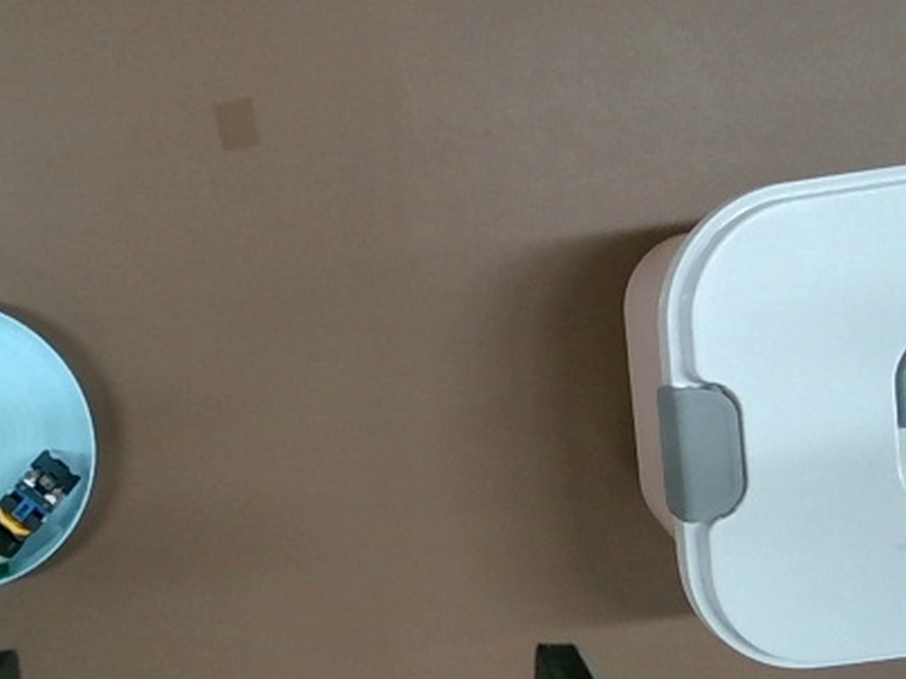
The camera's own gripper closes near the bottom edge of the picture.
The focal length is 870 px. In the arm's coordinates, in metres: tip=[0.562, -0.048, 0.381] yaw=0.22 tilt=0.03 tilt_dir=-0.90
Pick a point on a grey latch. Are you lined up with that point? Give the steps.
Grey latch: pixel (703, 449)
Where the gripper would land: (314, 360)
Error right in the image ≈ 0.182 m
Error up in the image ≈ -0.022 m
Image right, in the arm's axes = (cos(yaw), sin(yaw)) = (cos(0.22), sin(0.22)) = (0.976, 0.218)
Image up, in the arm's axes = (-sin(yaw), cos(yaw)) = (-0.218, 0.976)
Move = error right · image right + error up · image up = 0.182 · (0.976, 0.218) + (-0.022) · (-0.218, 0.976) = (0.182, 0.018) m
Target = tip + move = (0.562, -0.048) + (0.182, 0.018) = (0.744, -0.030) m
Length of the move = √(0.182² + 0.018²) = 0.183 m
Lined up (within 0.02 m)? 0.183 ≥ 0.02, so no
